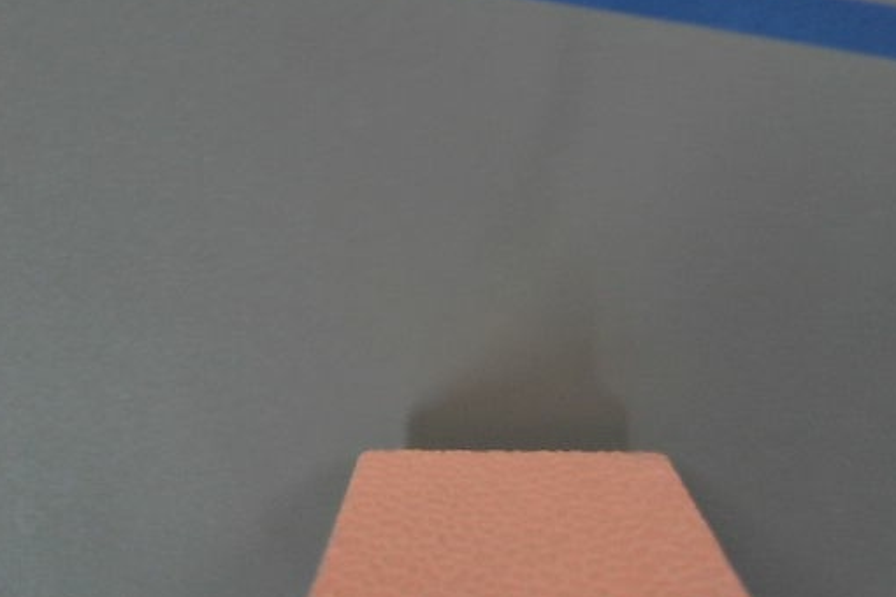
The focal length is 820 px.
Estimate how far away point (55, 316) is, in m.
0.173
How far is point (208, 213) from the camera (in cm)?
16.8
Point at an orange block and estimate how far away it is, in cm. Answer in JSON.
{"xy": [459, 548], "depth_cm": 12.2}
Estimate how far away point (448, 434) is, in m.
0.173
